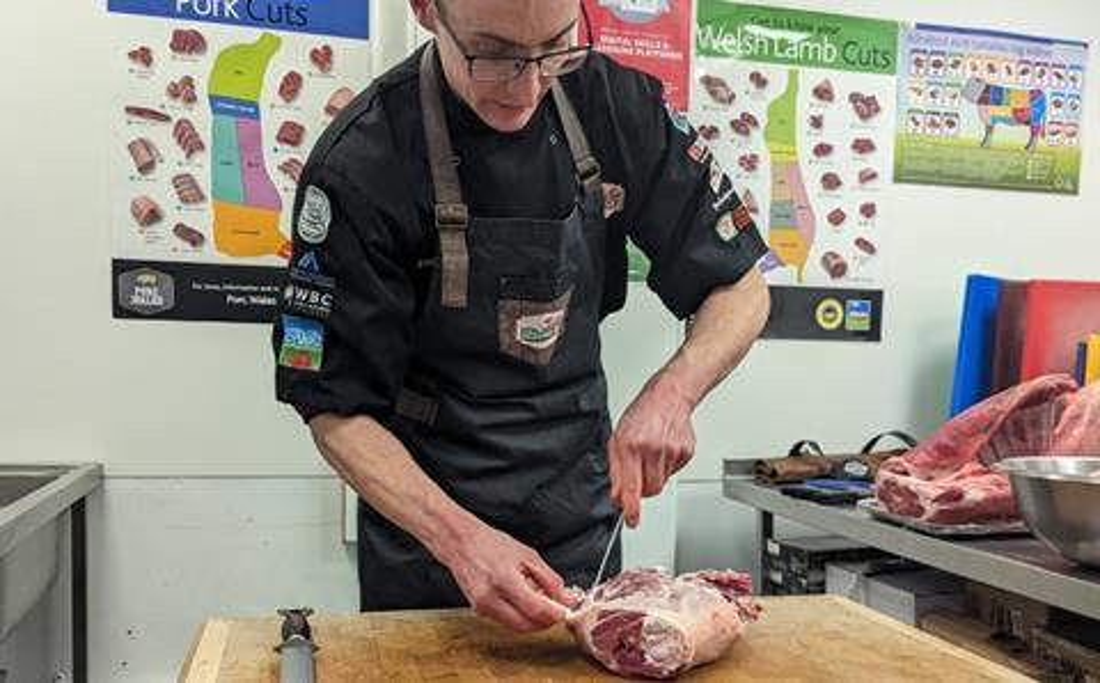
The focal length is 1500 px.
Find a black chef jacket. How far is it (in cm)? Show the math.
Location: (498, 179)
Endpoints: (287, 280), (709, 152)
Size in pixels = sqrt((709 - 287)^2 + (280 - 152)^2) = 441 px
Physical size ≈ 54.4 cm
Depth = focal length * physical size / size in pixels = 1500 * 54.4 / 441 = 185.0 cm
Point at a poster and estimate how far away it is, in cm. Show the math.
Location: (991, 111)
Endpoints: (899, 95), (1080, 124)
Size in pixels = sqrt((1080 - 899)^2 + (124 - 95)^2) = 183 px
Physical size ≈ 37.5 cm
Depth = focal length * physical size / size in pixels = 1500 * 37.5 / 183 = 307.4 cm
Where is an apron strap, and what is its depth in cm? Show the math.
Location: (445, 189)
Endpoints: (429, 44), (459, 308)
Size in pixels = sqrt((459 - 429)^2 + (308 - 44)^2) = 266 px
Physical size ≈ 32.6 cm
Depth = focal length * physical size / size in pixels = 1500 * 32.6 / 266 = 183.8 cm
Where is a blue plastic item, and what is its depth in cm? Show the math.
Location: (975, 342)
Endpoints: (965, 409), (986, 276)
Size in pixels = sqrt((986 - 965)^2 + (409 - 276)^2) = 135 px
Physical size ≈ 25.6 cm
Depth = focal length * physical size / size in pixels = 1500 * 25.6 / 135 = 284.4 cm
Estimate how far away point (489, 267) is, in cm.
186.7
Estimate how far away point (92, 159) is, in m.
2.546
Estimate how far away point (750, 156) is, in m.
2.923
